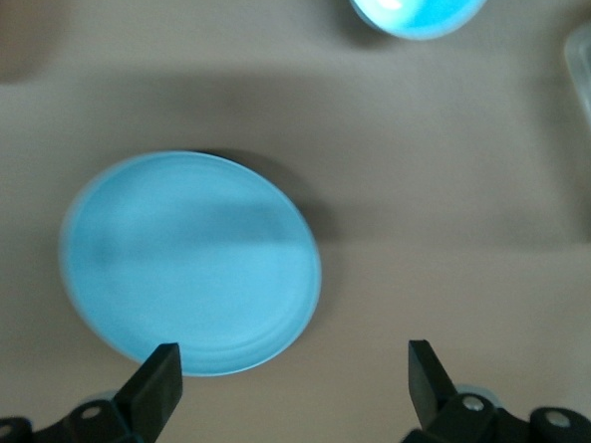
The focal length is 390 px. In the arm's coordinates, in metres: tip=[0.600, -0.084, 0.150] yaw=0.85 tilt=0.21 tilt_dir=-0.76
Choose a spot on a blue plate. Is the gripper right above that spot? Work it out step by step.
Blue plate: at (190, 265)
Spot straight below the gripper: (307, 215)
Error right in the image ~ -0.101 m
Error up in the image ~ -0.043 m
Image right, in the arm's axes = (cos(yaw), sin(yaw)) = (cos(0.85), sin(0.85)) = (0.660, 0.751)
Image up, in the arm's axes = (-sin(yaw), cos(yaw)) = (-0.751, 0.660)
Move = error right * image right + error up * image up = -0.101 * (0.660, 0.751) + (-0.043) * (-0.751, 0.660) = (-0.034, -0.104) m
New position = tip + move = (0.600, -0.084) + (-0.034, -0.104) = (0.566, -0.188) m
Length of the move = sqrt((-0.034)**2 + (-0.104)**2) = 0.109 m
Lined up (within 0.02 m)? 0.109 >= 0.02, so no
